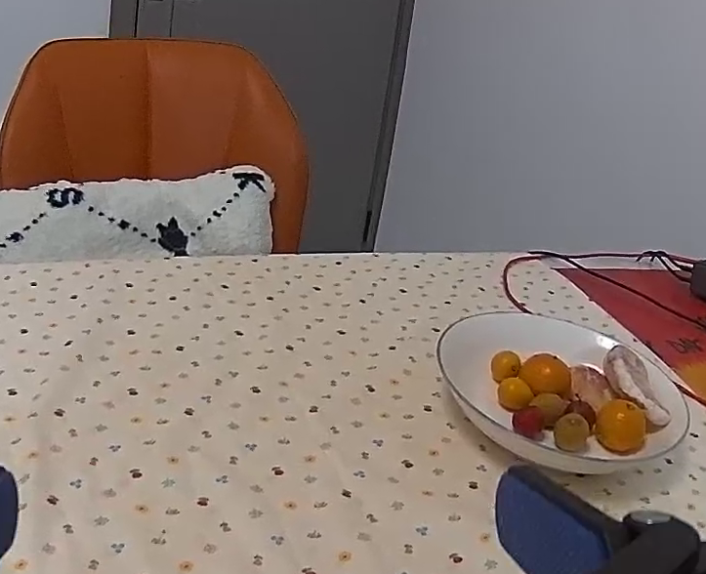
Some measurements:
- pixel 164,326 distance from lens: 23 in
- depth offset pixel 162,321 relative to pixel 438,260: -9 in
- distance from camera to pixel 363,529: 16 in
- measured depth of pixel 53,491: 15 in
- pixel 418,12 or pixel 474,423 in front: Pixel 474,423
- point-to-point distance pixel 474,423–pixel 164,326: 10 in
